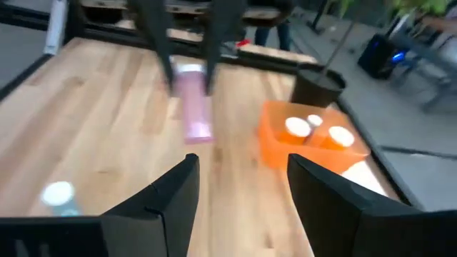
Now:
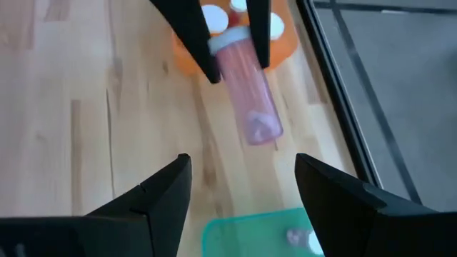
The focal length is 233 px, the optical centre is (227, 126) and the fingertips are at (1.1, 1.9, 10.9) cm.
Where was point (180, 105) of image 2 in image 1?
[266, 190]
